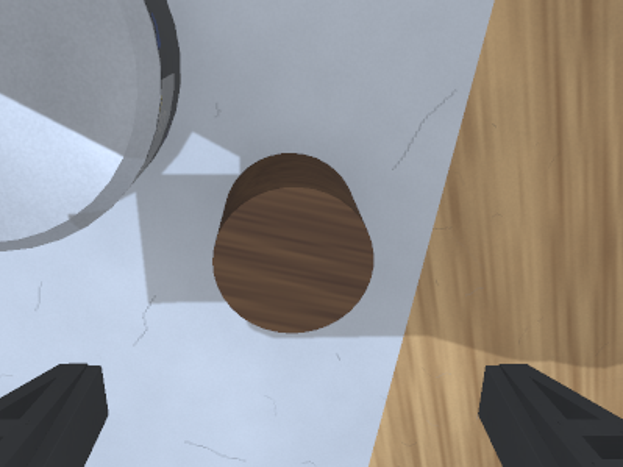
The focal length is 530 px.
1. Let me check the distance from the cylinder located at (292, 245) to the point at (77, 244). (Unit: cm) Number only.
7.3
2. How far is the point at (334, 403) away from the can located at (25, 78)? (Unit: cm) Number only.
13.9
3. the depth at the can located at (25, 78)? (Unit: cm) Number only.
10.6
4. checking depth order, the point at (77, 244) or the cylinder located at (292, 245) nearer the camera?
cylinder located at (292, 245)
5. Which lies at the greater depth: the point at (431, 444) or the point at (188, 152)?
point at (431, 444)
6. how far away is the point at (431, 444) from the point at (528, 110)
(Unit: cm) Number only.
12.3
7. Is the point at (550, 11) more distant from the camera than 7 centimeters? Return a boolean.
True
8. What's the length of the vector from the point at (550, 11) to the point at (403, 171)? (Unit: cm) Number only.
5.7
